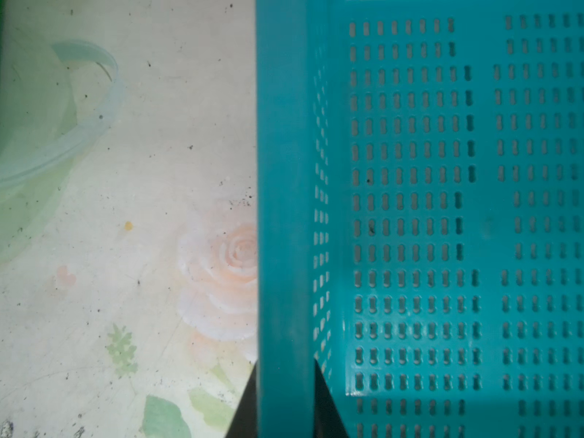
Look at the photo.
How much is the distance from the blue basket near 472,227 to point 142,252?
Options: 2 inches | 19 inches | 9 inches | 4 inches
9 inches
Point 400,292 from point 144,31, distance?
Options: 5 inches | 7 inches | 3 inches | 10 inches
10 inches
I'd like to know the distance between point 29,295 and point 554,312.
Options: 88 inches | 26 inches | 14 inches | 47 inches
14 inches
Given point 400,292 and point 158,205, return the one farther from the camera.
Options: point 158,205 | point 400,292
point 158,205
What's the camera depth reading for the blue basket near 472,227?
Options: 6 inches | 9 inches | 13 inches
6 inches
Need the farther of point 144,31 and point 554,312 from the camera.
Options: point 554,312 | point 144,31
point 144,31
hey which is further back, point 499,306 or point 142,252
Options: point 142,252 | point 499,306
point 142,252
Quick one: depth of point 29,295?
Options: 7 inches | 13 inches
7 inches
